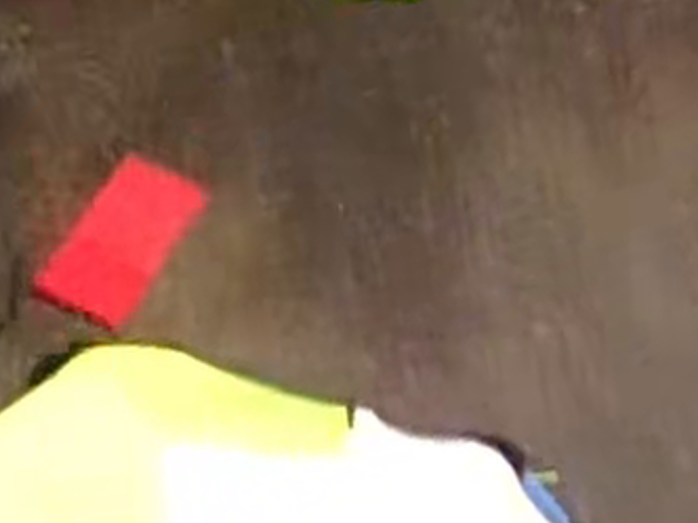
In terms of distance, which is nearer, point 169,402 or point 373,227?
point 169,402

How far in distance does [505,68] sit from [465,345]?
23.8cm

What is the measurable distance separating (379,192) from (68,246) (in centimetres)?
21.3

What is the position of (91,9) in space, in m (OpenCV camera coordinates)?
(-0.190, -0.185, 1.246)

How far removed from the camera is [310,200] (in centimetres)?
114.0

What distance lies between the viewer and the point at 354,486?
64.5 cm

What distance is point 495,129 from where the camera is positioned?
1162mm

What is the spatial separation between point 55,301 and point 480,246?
0.933 ft

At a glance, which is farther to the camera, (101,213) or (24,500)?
(101,213)

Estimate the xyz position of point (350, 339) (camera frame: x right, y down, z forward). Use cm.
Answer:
(0.1, 5.1, 109.2)

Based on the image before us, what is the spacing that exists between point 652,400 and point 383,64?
1.096 ft

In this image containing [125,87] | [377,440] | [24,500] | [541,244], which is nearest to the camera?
[24,500]

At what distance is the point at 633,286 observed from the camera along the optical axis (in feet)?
3.50

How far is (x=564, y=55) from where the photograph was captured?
4.030ft

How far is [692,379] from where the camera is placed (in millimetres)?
1051

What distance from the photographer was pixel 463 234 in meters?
1.10

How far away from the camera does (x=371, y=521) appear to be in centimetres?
63.7

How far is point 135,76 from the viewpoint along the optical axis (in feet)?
4.03

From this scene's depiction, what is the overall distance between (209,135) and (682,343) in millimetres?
368

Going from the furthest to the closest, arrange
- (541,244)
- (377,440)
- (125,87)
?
(125,87) > (541,244) > (377,440)

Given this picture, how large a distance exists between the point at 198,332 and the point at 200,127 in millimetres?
175

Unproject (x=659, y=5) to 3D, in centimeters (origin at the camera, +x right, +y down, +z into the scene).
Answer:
(23.2, -19.1, 126.5)

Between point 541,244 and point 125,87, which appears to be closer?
point 541,244
